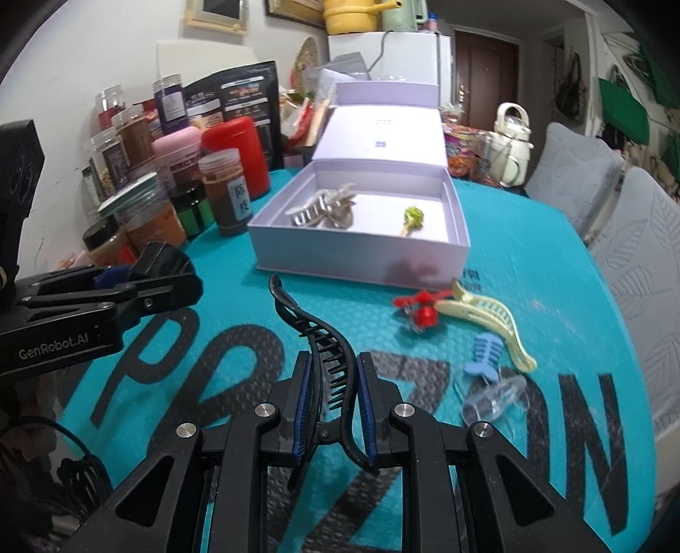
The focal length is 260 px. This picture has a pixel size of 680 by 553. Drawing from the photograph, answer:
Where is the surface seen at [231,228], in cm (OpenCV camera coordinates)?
(-14.5, -8.8, 34.6)

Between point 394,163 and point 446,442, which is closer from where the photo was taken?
point 446,442

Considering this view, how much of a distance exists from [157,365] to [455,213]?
36.0 cm

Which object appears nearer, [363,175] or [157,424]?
[157,424]

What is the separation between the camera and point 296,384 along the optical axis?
0.088 metres

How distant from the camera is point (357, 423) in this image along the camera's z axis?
0.527 feet

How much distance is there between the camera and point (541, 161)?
639 mm

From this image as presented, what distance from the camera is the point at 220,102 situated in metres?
0.386

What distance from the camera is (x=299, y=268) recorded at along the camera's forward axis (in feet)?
0.909

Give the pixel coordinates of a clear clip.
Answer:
(495, 398)

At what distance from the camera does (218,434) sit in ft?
0.217

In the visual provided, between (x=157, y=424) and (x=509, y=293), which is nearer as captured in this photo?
(x=157, y=424)

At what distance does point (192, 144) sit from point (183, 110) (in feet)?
0.267

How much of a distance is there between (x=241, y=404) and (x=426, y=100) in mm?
612

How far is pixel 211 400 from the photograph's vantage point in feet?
0.593

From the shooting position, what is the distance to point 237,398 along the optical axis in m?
0.183

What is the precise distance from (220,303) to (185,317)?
0.044 metres

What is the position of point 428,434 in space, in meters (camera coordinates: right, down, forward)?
(0.027, 0.041, 0.063)
